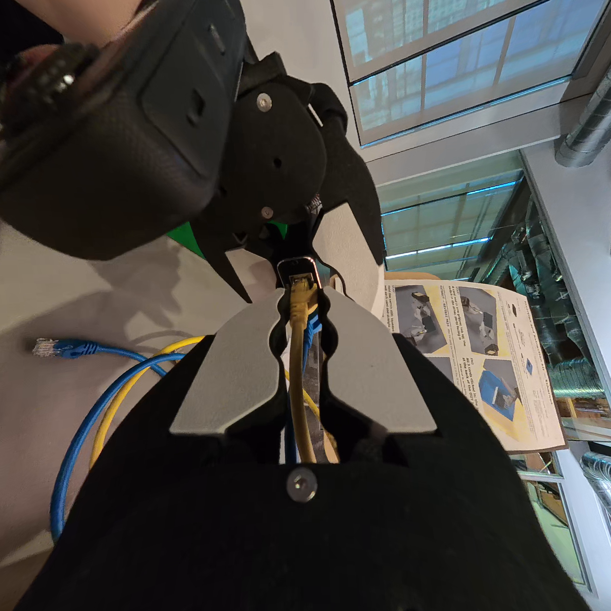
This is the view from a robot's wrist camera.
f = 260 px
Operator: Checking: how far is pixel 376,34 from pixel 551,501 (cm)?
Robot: Roughly 551.7 cm in a straight line.
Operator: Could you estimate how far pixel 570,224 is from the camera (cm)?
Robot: Somewhere near 240.1 cm.
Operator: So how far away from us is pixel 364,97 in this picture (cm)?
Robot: About 265.9 cm from the camera.
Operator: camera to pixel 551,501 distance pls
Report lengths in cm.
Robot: It's 324.6 cm away.
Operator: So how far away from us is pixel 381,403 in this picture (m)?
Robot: Approximately 0.070 m.
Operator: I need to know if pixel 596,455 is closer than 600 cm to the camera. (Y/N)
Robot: Y
